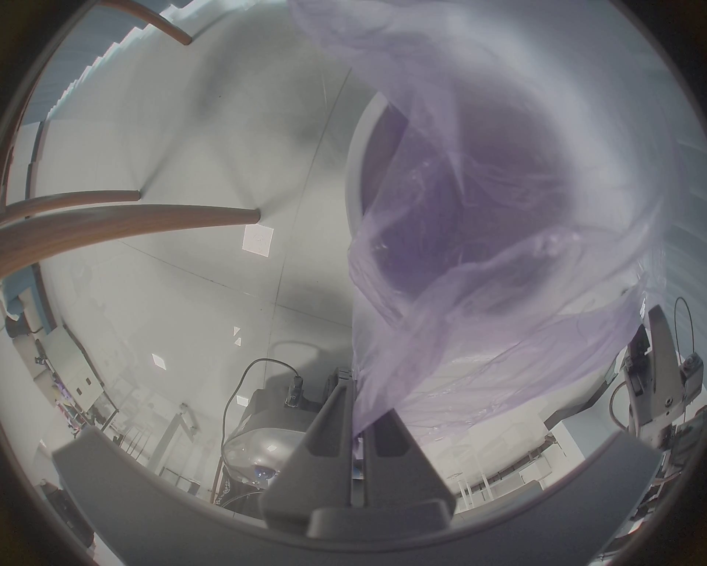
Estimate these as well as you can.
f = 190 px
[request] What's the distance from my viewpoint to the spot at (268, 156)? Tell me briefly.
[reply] From where the picture was taken, the spot at (268, 156) is about 0.299 m away.
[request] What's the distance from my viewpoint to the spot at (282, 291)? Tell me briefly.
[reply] From where the picture was taken, the spot at (282, 291) is about 0.403 m away.
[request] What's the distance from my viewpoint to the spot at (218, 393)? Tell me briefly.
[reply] From where the picture was taken, the spot at (218, 393) is about 0.550 m away.
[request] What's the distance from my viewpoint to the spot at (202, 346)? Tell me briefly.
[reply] From where the picture was taken, the spot at (202, 346) is about 0.469 m away.
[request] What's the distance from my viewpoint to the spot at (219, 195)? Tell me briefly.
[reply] From where the picture was taken, the spot at (219, 195) is about 0.323 m away.
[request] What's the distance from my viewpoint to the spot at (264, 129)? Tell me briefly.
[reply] From where the picture was taken, the spot at (264, 129) is about 0.277 m away.
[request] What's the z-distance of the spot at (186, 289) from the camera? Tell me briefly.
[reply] The spot at (186, 289) is at a depth of 0.400 m.
